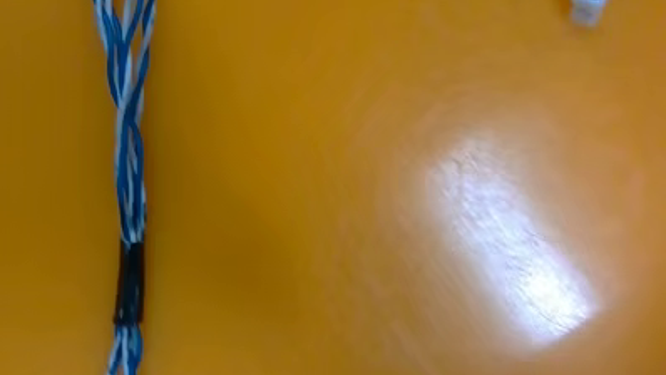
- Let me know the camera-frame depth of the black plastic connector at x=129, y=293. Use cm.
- 13.1 cm.
